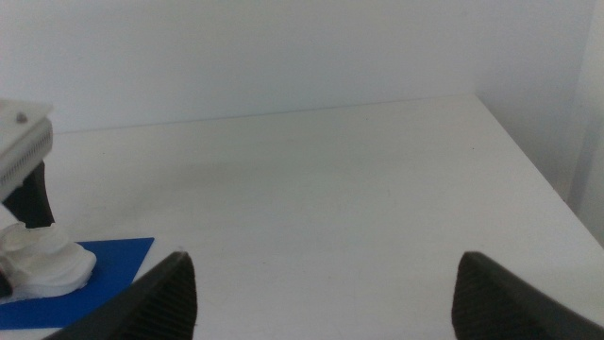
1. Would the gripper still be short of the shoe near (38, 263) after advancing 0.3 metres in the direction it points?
No.
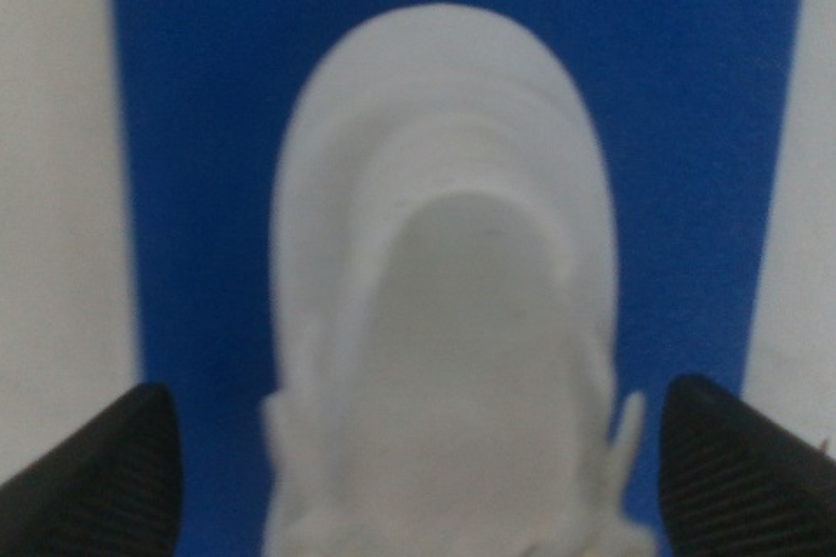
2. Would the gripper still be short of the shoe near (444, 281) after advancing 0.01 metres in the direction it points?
Yes.
